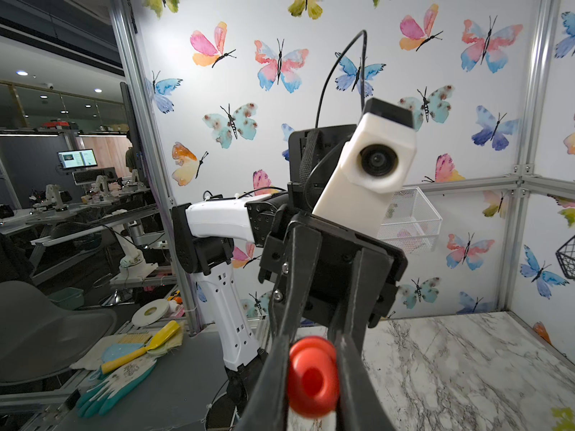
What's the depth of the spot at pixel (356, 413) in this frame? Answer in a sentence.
It's 60 millimetres away.
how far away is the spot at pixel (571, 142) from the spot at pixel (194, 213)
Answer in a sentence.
It comes to 836 millimetres.
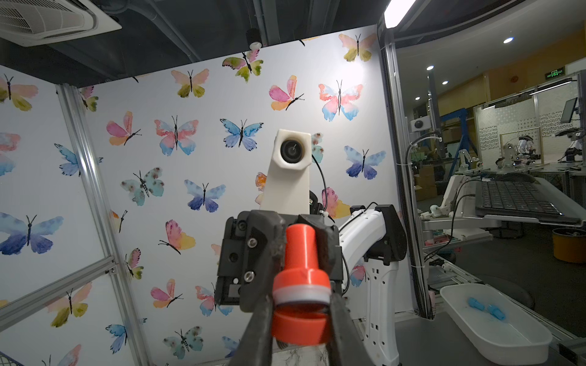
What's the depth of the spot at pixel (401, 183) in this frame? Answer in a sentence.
It's 686 millimetres away.
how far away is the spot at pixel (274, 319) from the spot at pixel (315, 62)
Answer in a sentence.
It comes to 731 millimetres.
